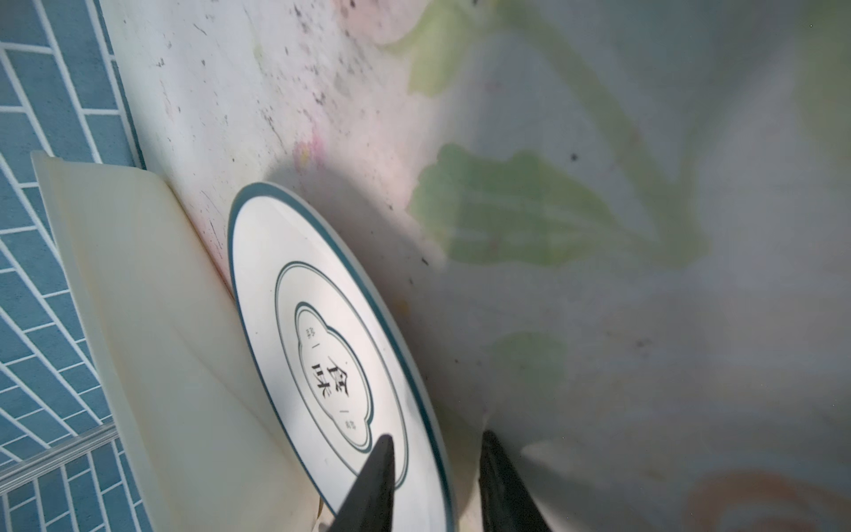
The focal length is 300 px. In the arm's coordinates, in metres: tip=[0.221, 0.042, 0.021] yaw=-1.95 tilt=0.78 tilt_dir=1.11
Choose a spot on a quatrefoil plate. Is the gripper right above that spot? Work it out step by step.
Quatrefoil plate: pixel (322, 322)
Spot straight below the gripper: (456, 423)
Gap right in the picture ≈ -0.073 m
Gap up in the picture ≈ 0.012 m
Picture right, in the arm's axes = (cos(yaw), sin(yaw)) = (cos(-1.95), sin(-1.95)) = (-0.370, -0.929)
Picture up, in the arm's axes = (-sin(yaw), cos(yaw)) = (0.929, -0.370)
Move = gap right × picture right + gap up × picture up = -0.073 × (-0.370, -0.929) + 0.012 × (0.929, -0.370) = (0.038, 0.063) m
New position = tip + move = (0.221, 0.042) + (0.038, 0.063) = (0.259, 0.105) m
Distance to move = √(0.038² + 0.063²) = 0.074 m
Lined up (within 0.02 m)? 0.074 ≥ 0.02, so no
